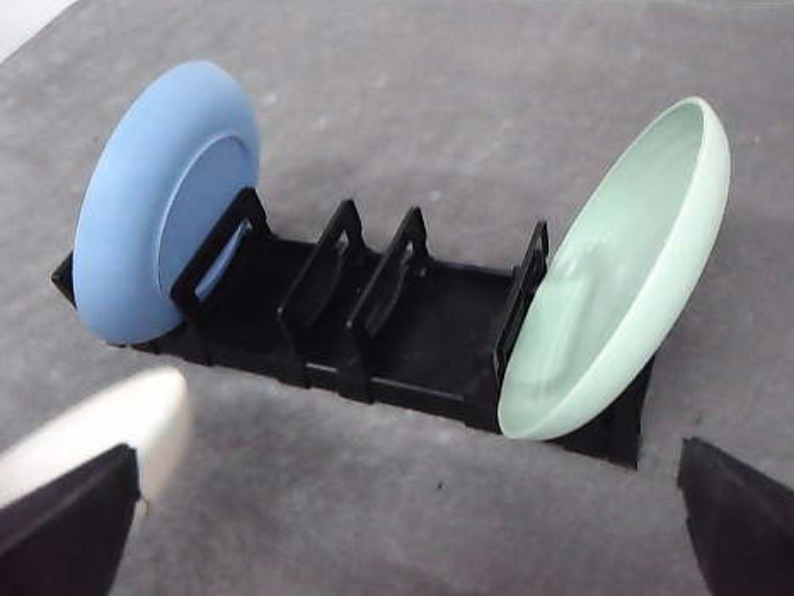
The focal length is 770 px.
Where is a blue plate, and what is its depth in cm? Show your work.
Position in the image: (181, 152)
Opposite edges: (92, 329), (228, 75)
Apparent size = √((228 − 92)² + (329 − 75)²) = 288 px
Physical size ≈ 18.2 cm
Depth = focal length × physical size / apparent size = 770 × 18.2 / 288 = 48.7 cm
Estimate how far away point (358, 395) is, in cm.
49.9
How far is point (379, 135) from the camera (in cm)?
68.7
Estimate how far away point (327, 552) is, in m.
0.441
